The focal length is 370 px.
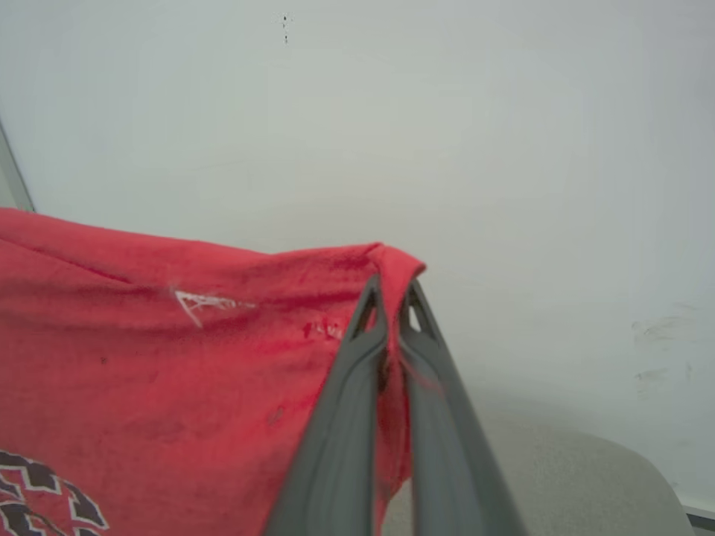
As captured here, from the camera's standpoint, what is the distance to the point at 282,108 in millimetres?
608

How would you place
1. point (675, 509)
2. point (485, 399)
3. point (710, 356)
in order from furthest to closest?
1. point (485, 399)
2. point (710, 356)
3. point (675, 509)

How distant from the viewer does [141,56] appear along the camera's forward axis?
2.146ft

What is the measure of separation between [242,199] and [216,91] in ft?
0.618

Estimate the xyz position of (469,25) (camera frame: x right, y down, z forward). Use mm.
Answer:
(149, -325, 467)

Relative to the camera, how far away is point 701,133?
16.54 inches

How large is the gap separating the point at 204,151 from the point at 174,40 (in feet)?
0.600

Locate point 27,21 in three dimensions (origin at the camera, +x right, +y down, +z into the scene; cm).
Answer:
(-63.3, -47.4, 70.3)

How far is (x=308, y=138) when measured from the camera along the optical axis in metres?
0.613

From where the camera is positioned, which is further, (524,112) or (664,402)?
(664,402)

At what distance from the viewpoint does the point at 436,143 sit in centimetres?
54.6

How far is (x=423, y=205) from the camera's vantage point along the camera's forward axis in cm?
59.3

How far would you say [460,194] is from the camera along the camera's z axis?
565 millimetres

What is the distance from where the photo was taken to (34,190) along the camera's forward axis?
3.032 feet

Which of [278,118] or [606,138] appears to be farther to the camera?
[278,118]

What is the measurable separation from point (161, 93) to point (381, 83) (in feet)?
1.360

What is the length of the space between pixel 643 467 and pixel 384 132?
0.608 m

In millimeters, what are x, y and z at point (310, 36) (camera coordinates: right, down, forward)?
(-70, -348, 544)

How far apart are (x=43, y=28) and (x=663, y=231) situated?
1.135 metres

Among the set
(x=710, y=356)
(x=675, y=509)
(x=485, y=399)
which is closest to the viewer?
(x=675, y=509)

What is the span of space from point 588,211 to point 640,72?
0.189m

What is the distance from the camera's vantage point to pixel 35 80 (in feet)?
2.497

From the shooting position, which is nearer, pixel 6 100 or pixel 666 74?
pixel 666 74
